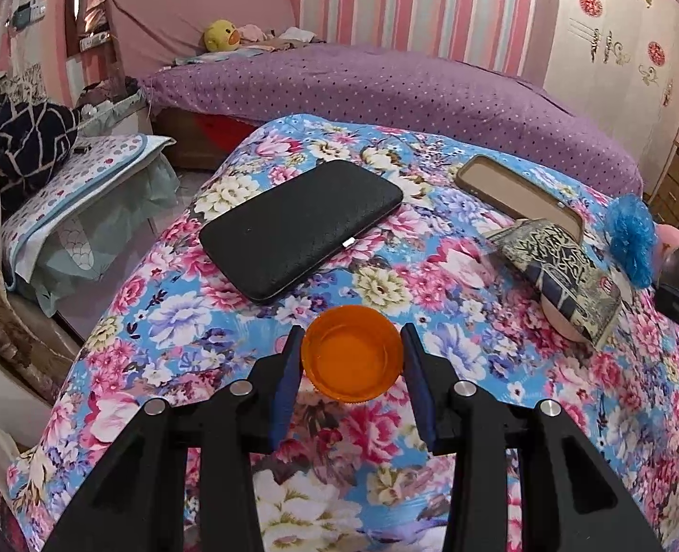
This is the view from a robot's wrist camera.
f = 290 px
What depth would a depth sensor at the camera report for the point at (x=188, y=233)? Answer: That's 20.5 centimetres.
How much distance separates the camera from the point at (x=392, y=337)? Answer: Somewhere near 11.0 centimetres.
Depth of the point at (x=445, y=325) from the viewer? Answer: I'd estimate 16.9 centimetres.
